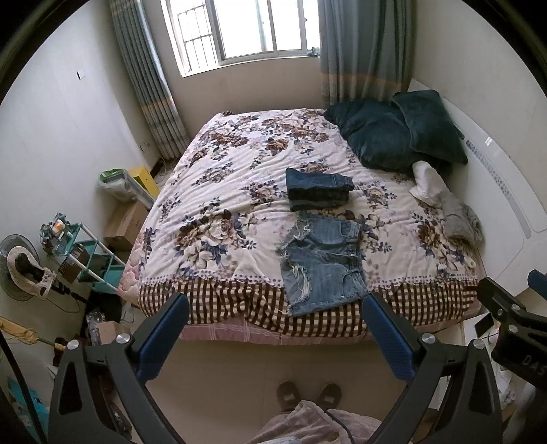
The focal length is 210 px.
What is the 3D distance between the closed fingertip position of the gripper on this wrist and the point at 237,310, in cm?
60.4

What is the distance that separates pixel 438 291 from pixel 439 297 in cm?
2.8

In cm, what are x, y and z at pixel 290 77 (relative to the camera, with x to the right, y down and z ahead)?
(12.5, -139.1, 150.7)

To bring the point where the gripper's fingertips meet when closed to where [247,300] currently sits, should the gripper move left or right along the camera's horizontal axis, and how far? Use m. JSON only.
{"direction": "left", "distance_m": 0.101}

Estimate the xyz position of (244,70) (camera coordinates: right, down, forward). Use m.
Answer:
(-0.295, -1.468, 1.471)

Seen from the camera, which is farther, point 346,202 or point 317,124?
point 317,124

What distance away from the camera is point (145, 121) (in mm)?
1749

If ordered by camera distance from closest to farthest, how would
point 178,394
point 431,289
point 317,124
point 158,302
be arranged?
point 431,289 < point 158,302 < point 178,394 < point 317,124

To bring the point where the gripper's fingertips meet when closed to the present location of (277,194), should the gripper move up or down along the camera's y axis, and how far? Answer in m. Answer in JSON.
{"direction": "up", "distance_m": 0.213}

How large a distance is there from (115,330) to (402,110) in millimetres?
2294

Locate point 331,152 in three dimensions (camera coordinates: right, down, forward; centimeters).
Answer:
(33.1, -48.1, 118.0)

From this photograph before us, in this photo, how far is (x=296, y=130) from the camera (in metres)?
1.36

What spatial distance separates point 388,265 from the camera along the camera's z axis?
0.73 metres

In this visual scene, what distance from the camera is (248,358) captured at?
0.95m

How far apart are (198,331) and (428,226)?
3.607 ft

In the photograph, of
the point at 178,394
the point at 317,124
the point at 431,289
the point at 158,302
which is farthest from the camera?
the point at 317,124

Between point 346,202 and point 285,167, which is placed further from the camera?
point 285,167

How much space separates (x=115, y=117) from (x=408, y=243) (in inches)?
96.30

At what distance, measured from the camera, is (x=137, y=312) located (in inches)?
44.78

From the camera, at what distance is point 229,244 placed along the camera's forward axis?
2.786 ft

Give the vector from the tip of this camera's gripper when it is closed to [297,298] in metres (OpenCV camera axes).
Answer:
(0.071, 0.190, 0.553)

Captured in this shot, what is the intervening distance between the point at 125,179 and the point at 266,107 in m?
1.43

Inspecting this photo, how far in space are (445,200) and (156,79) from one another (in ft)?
8.11

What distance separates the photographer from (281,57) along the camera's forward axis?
1.37 metres

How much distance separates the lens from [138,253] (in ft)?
2.94

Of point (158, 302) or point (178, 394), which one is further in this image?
point (178, 394)

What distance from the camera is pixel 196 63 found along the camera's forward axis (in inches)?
59.95
